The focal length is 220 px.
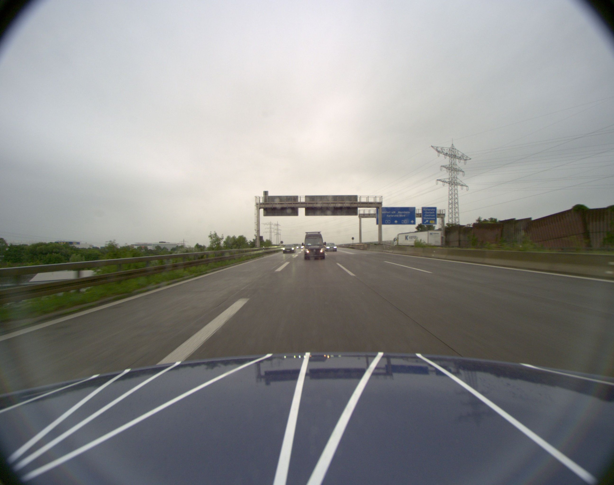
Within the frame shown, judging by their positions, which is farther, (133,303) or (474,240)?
(474,240)

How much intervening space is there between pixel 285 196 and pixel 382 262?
24.0 meters

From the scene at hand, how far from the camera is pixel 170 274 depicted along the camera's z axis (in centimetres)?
1024

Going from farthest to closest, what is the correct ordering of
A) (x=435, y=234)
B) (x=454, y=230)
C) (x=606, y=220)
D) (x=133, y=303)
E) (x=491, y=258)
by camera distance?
(x=454, y=230)
(x=435, y=234)
(x=606, y=220)
(x=491, y=258)
(x=133, y=303)

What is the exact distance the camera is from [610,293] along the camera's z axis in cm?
594

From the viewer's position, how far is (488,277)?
29.0 feet

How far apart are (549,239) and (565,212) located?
361 centimetres

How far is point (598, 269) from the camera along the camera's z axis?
774cm

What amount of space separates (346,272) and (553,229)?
112 feet

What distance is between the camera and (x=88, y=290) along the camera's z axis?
6233 mm

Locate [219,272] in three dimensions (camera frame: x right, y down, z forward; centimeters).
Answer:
(-532, 169, 1297)

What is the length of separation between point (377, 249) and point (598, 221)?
2353cm

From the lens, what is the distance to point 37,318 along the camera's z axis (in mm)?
5037

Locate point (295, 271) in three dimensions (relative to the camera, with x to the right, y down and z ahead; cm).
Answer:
(-76, 155, 1268)

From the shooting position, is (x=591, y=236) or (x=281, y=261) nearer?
(x=281, y=261)

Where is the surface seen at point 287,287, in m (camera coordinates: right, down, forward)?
(-0.80, 1.61, 8.22)

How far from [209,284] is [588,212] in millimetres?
39510

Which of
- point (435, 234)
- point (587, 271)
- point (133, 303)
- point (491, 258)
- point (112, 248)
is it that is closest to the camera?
point (133, 303)

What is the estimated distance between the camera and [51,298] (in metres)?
5.34

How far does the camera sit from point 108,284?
6925 millimetres

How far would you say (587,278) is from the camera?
312 inches

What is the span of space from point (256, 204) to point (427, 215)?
38514mm

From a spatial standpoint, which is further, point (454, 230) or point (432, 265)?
point (454, 230)
